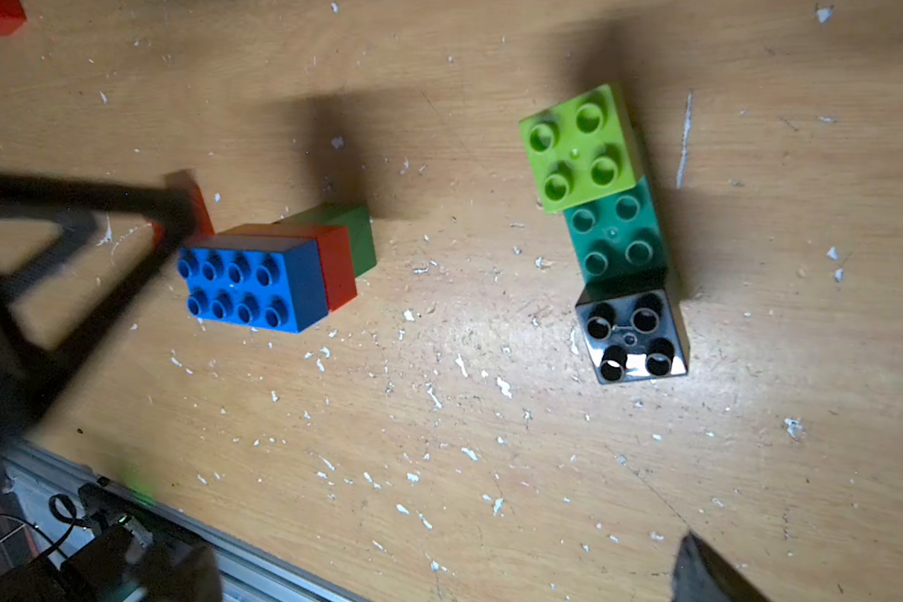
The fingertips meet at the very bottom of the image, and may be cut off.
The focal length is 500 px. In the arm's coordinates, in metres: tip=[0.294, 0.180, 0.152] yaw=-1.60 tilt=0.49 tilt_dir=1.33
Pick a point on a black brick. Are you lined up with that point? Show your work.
Black brick: at (632, 337)
Spot straight below the gripper: (594, 296)
Error right in the picture ≈ 0.020 m
Error up in the picture ≈ 0.004 m
Picture right, in the arm's axes = (cos(yaw), sin(yaw)) = (cos(-1.60), sin(-1.60)) = (-0.029, -1.000)
Picture up, in the arm's axes = (-sin(yaw), cos(yaw)) = (1.000, -0.029)
Move = error right · picture right + error up · picture up = 0.020 · (-0.029, -1.000) + 0.004 · (1.000, -0.029) = (0.003, -0.020) m
Goal = tip + move = (0.294, 0.180) + (0.003, -0.020) = (0.297, 0.160) m
Length of the move = √(0.003² + (-0.020)²) = 0.02022 m
Lined up (within 0.02 m)? 0.02022 ≥ 0.02, so no
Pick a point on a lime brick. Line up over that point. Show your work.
Lime brick: at (580, 147)
Spot straight below the gripper: (594, 296)
Error right in the picture ≈ -0.004 m
Error up in the picture ≈ 0.063 m
Picture right, in the arm's axes = (cos(yaw), sin(yaw)) = (cos(-1.60), sin(-1.60)) = (-0.029, -1.000)
Picture up, in the arm's axes = (-sin(yaw), cos(yaw)) = (1.000, -0.029)
Move = error right · picture right + error up · picture up = -0.004 · (-0.029, -1.000) + 0.063 · (1.000, -0.029) = (0.063, 0.002) m
Goal = tip + move = (0.294, 0.180) + (0.063, 0.002) = (0.357, 0.182) m
Length of the move = √(0.063² + 0.002²) = 0.063 m
Lined up before moving (within 0.02 m)? 0.063 ≥ 0.02, so no
